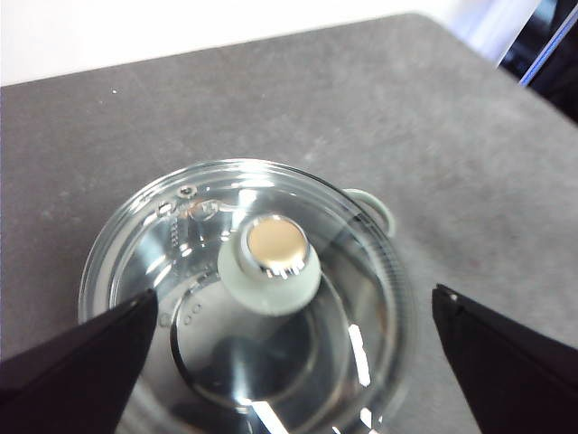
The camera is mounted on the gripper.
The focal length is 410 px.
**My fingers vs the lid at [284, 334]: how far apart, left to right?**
Left by 1.1 centimeters

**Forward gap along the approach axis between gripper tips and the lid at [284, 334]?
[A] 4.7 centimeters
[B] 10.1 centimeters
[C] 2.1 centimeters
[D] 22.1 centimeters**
D

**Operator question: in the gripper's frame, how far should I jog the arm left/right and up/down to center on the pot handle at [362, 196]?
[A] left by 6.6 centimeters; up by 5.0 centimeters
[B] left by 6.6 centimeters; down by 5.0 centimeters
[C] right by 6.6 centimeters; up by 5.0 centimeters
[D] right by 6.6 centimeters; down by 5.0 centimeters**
D

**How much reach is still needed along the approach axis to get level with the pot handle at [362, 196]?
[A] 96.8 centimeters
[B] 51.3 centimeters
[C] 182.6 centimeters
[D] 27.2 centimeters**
D

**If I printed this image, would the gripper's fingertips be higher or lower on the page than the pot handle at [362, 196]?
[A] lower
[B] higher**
A

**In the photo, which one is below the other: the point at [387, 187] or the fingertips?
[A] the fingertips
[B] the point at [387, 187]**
A

